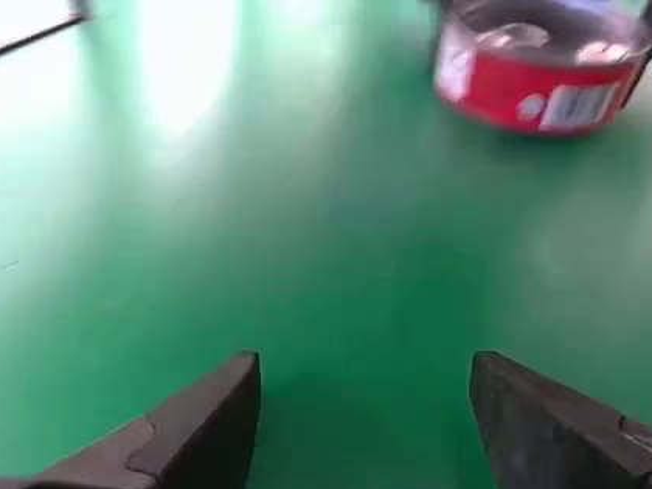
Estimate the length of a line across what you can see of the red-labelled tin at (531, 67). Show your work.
Physical size ≈ 8.2 cm
Edges: (435, 67), (640, 67)
Apparent size = 640 − 435 = 205 px
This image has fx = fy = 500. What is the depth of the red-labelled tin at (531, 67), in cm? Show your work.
Distance from the camera = focal length × physical size ÷ apparent size = 500 × 8.2 ÷ 205 = 20.0 cm
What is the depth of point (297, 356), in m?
0.124
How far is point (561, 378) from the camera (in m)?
0.123
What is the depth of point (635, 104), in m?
0.245
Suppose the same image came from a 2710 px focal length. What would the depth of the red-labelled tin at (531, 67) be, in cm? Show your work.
Distance from the camera = focal length × physical size ÷ apparent size = 2710 × 8.2 ÷ 205 = 108.4 cm
